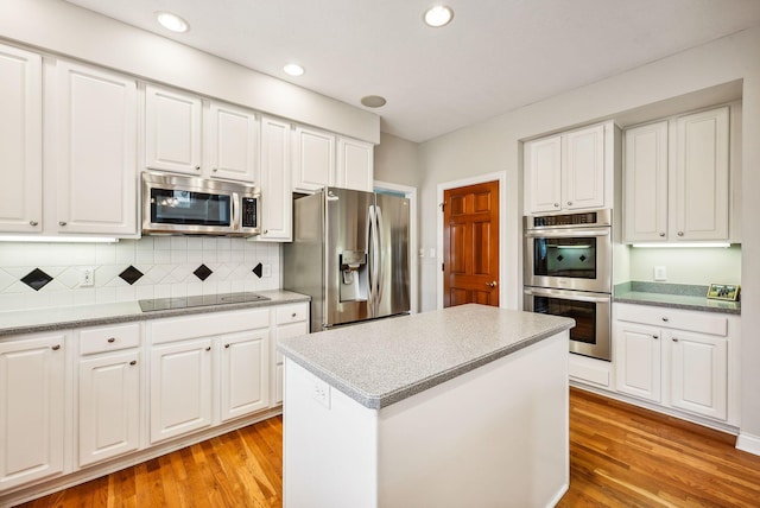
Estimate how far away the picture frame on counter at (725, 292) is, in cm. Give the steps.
Edges: (707, 291), (739, 293)
Actual span: about 25.0 cm
Apparent span = sqrt((739 - 707)^2 + (293 - 291)^2) = 32 px
Focal length: about 330 px
Depth = focal length * actual span / apparent span = 330 * 25.0 / 32 = 257.8 cm
